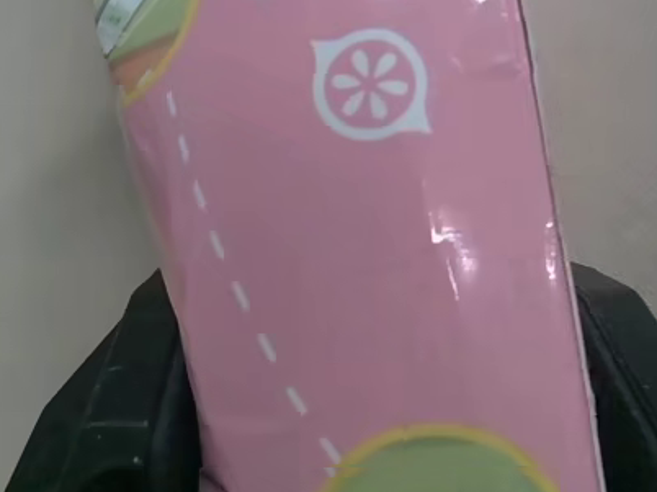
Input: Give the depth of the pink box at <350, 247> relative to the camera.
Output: Roughly 6.1 cm
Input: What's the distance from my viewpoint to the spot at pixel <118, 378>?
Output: Roughly 6.4 cm
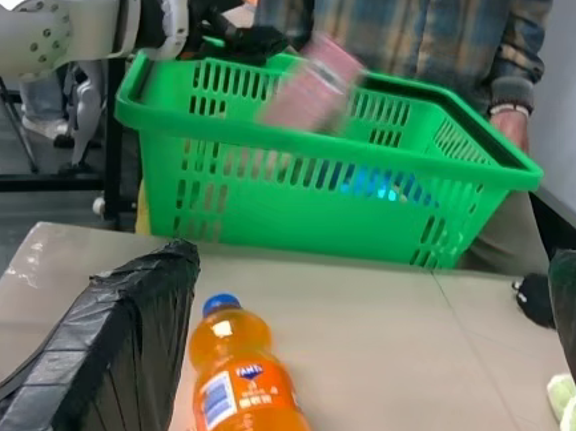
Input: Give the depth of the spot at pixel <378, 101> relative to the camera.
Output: Roughly 71.4 cm
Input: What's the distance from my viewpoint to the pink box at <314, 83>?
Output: Roughly 50.5 cm
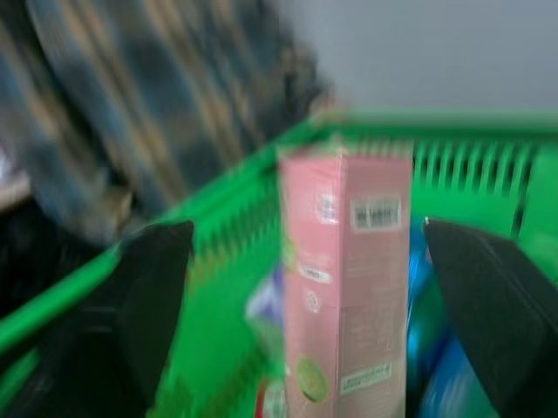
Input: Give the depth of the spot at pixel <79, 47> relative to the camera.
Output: Roughly 38.3 cm
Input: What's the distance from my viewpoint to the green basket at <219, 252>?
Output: Roughly 29.9 cm
